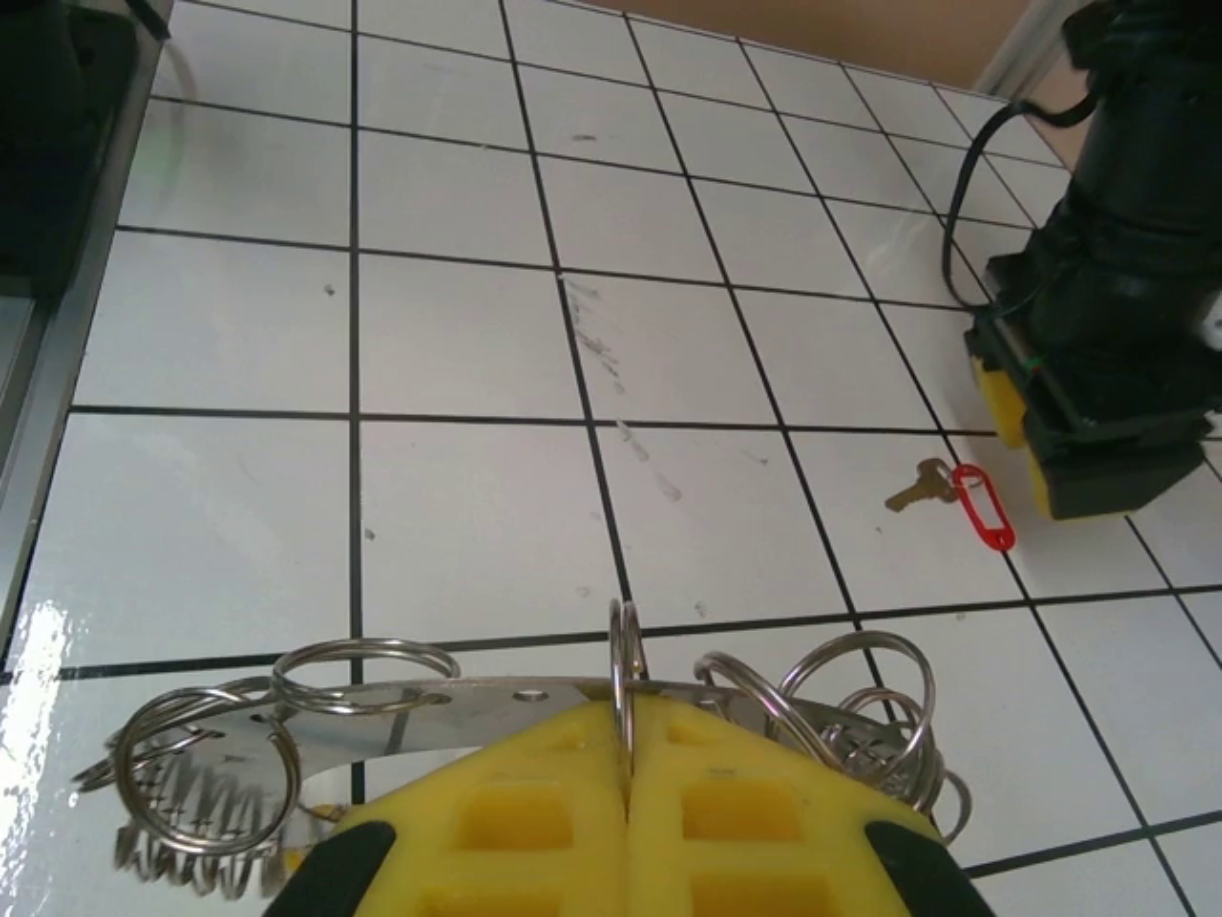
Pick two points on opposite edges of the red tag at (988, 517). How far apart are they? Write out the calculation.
True size ≈ 4.9 cm
Edges: (962, 465), (1005, 551)
Size in the image = √((1005 − 962)² + (551 − 465)²) = 96 px
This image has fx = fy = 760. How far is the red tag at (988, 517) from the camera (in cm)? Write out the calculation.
Depth = focal length × true size ÷ size in the image = 760 × 4.9 ÷ 96 = 38.8 cm
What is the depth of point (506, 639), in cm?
26.9
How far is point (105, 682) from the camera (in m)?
0.224
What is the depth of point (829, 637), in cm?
30.9
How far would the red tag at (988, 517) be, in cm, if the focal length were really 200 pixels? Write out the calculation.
Depth = focal length × true size ÷ size in the image = 200 × 4.9 ÷ 96 = 10.2 cm
